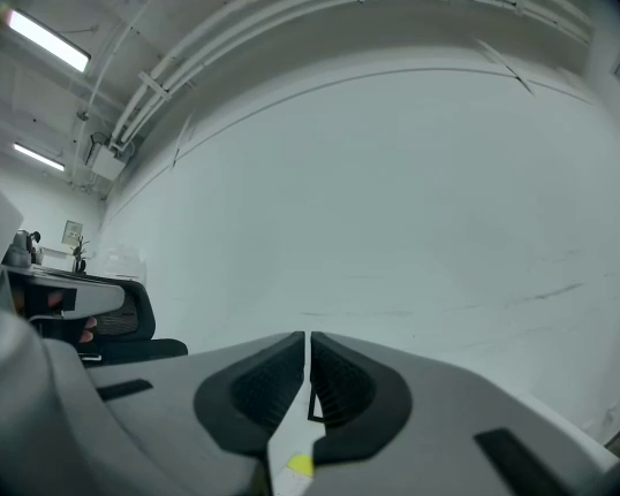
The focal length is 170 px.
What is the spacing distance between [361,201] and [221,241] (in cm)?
60.3

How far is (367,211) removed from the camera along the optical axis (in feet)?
1.724

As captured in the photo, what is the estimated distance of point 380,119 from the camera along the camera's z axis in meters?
0.578

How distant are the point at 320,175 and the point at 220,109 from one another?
4.259 feet

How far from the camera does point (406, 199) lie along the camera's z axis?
19.17 inches

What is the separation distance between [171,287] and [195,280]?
9.96 inches

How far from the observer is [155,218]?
109.4cm

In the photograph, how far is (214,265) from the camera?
0.713 meters

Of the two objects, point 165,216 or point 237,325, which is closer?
point 237,325

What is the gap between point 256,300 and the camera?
0.597m

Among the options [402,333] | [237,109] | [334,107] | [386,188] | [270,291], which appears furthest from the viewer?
[237,109]

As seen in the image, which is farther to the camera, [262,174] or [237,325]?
[262,174]

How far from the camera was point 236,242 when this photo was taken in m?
0.691

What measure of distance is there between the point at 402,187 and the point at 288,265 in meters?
0.453

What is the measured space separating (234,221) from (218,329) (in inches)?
18.39

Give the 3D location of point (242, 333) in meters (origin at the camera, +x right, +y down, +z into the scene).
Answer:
(-0.250, 0.319, 0.587)

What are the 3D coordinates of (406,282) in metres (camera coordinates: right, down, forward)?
(0.264, 0.095, 0.441)

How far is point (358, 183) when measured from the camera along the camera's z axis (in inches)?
21.83

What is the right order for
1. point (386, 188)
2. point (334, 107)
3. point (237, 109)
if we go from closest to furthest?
point (386, 188) < point (334, 107) < point (237, 109)

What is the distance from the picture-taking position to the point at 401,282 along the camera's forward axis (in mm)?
446

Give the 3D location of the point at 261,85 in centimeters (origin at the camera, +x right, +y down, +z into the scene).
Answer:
(-36.4, -122.6, 99.4)

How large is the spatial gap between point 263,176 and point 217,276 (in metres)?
0.484

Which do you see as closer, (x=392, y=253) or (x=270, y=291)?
(x=392, y=253)
